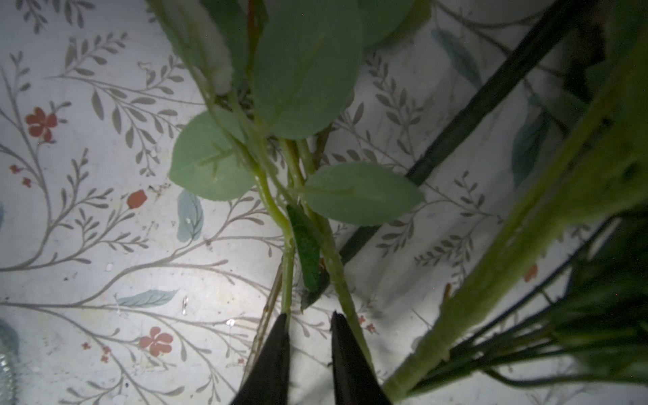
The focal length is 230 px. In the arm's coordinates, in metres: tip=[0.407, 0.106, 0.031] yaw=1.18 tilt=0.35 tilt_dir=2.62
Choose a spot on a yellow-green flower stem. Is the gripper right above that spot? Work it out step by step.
Yellow-green flower stem: pixel (489, 281)
Spot straight below the gripper: (308, 303)
Error right in the image ≈ 0.055 m
Error up in the image ≈ 0.029 m
Image right, in the arm's axes = (cos(yaw), sin(yaw)) = (cos(1.18), sin(1.18)) = (0.381, 0.925)
Image up, in the arm's axes = (-sin(yaw), cos(yaw)) = (-0.925, 0.381)
Move = error right × image right + error up × image up = 0.055 × (0.381, 0.925) + 0.029 × (-0.925, 0.381) = (-0.006, 0.062) m
New position = tip + move = (0.407, 0.106) + (-0.006, 0.062) = (0.401, 0.168) m
Length of the move = √((-0.006)² + 0.062²) = 0.062 m
Lined up (within 0.02 m)? 0.062 ≥ 0.02, so no
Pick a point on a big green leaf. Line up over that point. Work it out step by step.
Big green leaf: pixel (358, 193)
Spot straight below the gripper: (308, 303)
Error right in the image ≈ 0.013 m
Error up in the image ≈ 0.054 m
Image right, in the arm's axes = (cos(yaw), sin(yaw)) = (cos(1.18), sin(1.18)) = (0.381, 0.925)
Image up, in the arm's axes = (-sin(yaw), cos(yaw)) = (-0.925, 0.381)
Move = error right × image right + error up × image up = 0.013 × (0.381, 0.925) + 0.054 × (-0.925, 0.381) = (-0.045, 0.033) m
New position = tip + move = (0.407, 0.106) + (-0.045, 0.033) = (0.362, 0.139) m
Length of the move = √((-0.045)² + 0.033²) = 0.056 m
Lined up before moving (within 0.02 m)? 0.056 ≥ 0.02, so no
